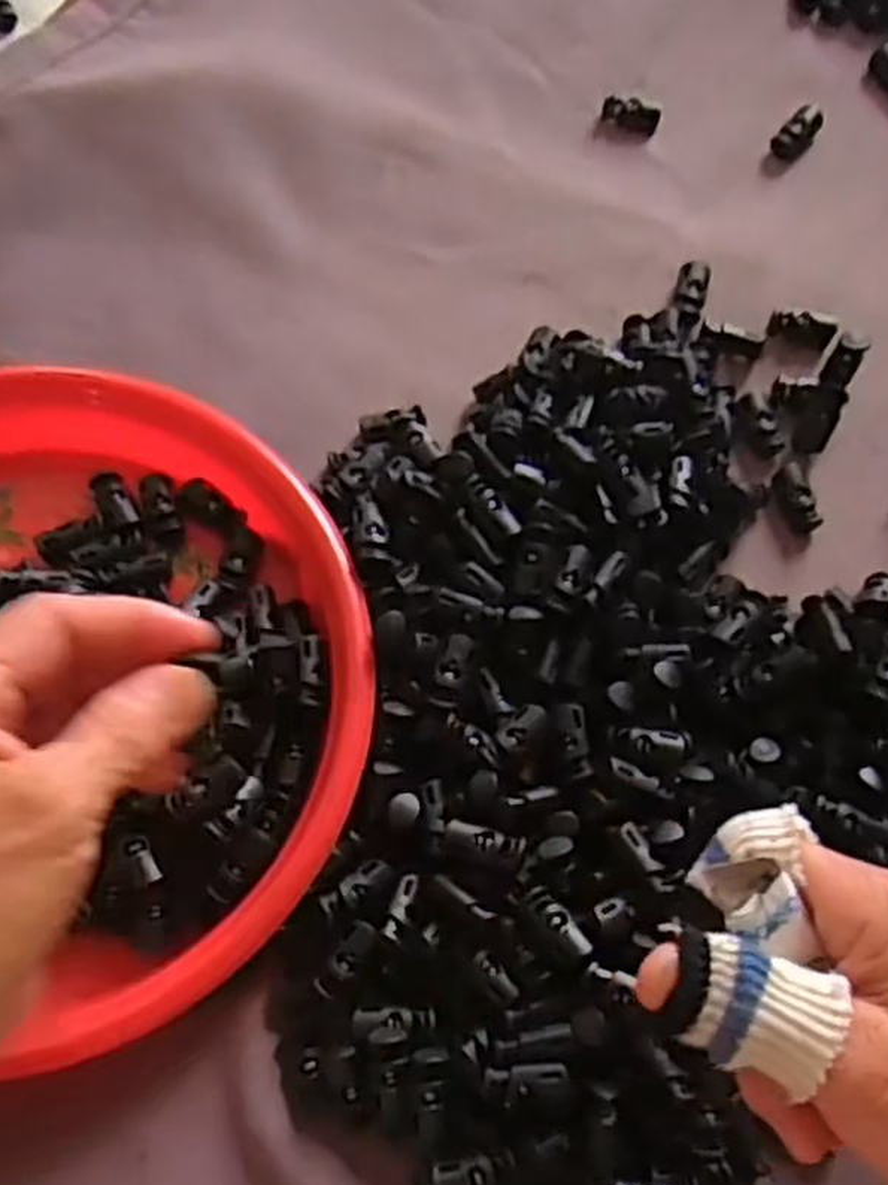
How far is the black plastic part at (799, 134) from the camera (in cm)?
46.8
